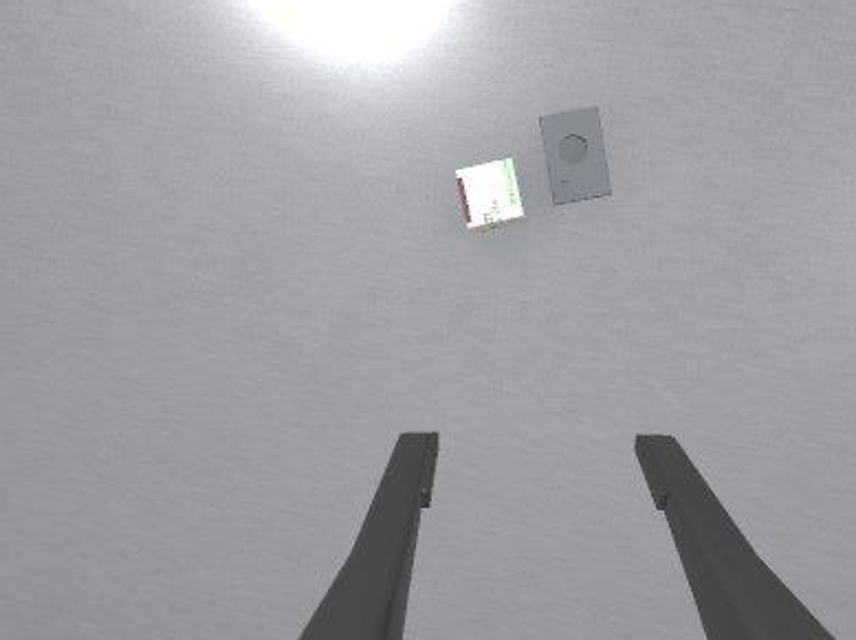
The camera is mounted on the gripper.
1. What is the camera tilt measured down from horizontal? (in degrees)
78
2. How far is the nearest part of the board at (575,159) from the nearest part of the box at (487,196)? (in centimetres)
2
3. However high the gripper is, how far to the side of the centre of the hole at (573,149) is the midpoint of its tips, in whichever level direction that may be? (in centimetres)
11
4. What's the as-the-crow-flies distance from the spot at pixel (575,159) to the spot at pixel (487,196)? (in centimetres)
10
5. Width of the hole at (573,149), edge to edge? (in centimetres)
2
